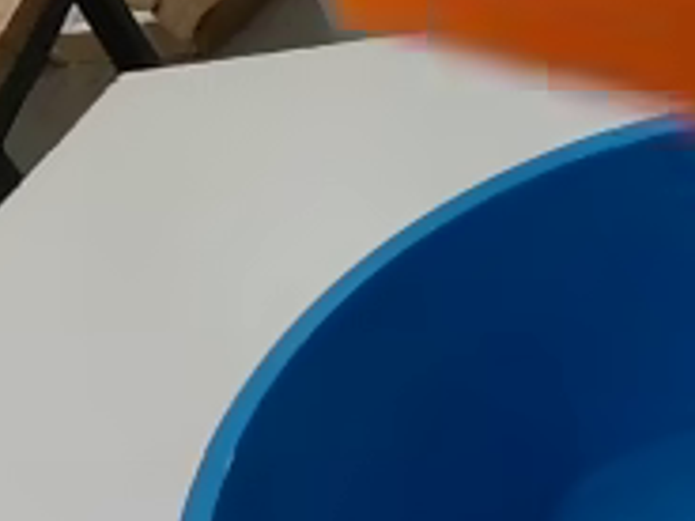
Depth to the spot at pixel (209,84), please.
Roughly 57.6 cm.
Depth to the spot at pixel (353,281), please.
Roughly 22.4 cm.
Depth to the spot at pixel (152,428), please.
Roughly 38.4 cm.
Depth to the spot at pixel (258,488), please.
Roughly 20.2 cm.
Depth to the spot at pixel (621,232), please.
Roughly 23.6 cm.
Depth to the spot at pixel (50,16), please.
Roughly 135.1 cm.
